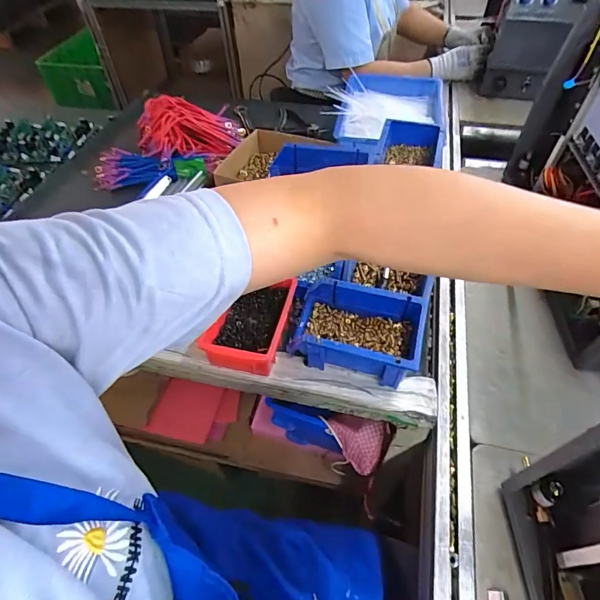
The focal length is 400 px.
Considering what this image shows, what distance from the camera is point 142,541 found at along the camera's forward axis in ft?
0.817

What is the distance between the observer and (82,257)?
20.2cm

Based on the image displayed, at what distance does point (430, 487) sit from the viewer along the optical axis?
465mm

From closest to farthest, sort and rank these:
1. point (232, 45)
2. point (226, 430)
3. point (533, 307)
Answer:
point (533, 307), point (226, 430), point (232, 45)

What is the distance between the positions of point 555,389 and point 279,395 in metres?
0.367

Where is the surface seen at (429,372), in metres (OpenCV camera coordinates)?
(0.171, 0.096, 0.529)

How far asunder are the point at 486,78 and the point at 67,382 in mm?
1176

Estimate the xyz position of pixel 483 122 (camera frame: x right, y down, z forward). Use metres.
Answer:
(0.441, -0.426, 0.959)

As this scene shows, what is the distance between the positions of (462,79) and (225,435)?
1095mm

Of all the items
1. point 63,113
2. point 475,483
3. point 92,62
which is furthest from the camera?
point 92,62

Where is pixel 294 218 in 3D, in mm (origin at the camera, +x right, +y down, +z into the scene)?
(-3, -50, 246)

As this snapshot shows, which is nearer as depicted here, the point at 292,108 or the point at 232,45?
the point at 292,108

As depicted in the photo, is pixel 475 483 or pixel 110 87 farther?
pixel 110 87

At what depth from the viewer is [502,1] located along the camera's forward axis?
1.104 metres

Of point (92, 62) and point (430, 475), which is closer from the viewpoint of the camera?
point (430, 475)

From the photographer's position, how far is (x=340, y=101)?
2.747ft

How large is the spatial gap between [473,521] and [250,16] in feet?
5.830

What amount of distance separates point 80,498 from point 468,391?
479 millimetres

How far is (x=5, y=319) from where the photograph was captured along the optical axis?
0.181 meters

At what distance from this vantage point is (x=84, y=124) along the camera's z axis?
104.0 cm

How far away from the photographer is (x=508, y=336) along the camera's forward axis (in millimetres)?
586

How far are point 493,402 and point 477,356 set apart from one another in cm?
7.1

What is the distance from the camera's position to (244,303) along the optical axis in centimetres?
58.2
